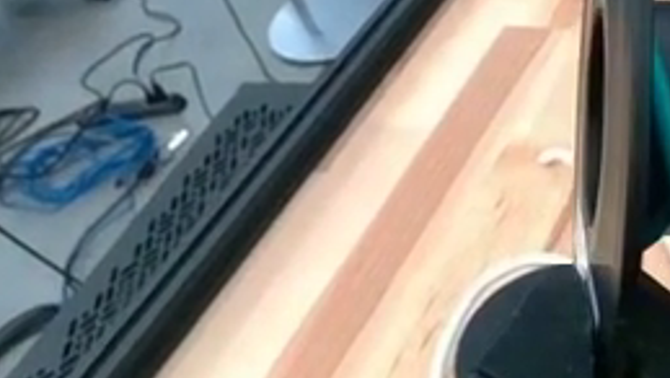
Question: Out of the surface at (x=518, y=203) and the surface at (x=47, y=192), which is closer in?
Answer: surface at (x=518, y=203)

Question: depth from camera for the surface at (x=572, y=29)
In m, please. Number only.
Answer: 0.434

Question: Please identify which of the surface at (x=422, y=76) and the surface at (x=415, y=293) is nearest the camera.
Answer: surface at (x=415, y=293)

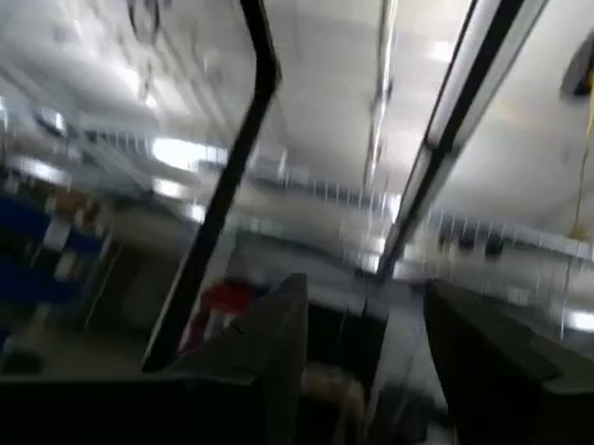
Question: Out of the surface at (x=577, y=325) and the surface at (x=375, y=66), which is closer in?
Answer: surface at (x=375, y=66)

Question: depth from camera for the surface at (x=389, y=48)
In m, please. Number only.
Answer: 2.140

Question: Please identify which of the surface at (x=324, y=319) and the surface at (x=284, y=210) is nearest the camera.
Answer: surface at (x=324, y=319)

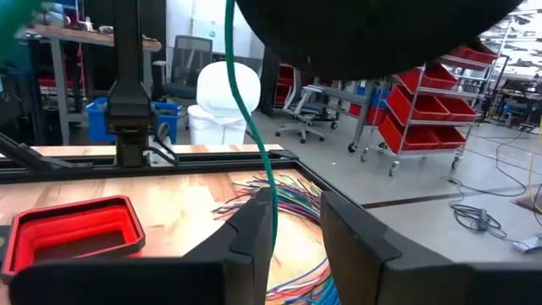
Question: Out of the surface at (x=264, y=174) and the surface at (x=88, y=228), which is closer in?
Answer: surface at (x=88, y=228)

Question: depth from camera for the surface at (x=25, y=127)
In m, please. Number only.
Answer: 2.043

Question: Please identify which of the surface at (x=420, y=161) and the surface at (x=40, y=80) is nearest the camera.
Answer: surface at (x=40, y=80)

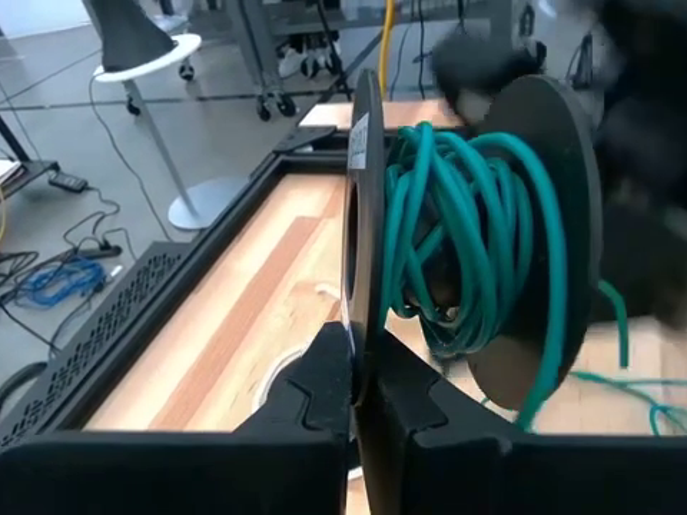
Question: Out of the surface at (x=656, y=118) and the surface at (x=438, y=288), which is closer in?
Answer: surface at (x=438, y=288)

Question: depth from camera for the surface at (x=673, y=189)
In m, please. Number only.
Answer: 0.139

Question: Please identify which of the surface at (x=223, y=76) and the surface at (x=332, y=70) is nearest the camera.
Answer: surface at (x=332, y=70)

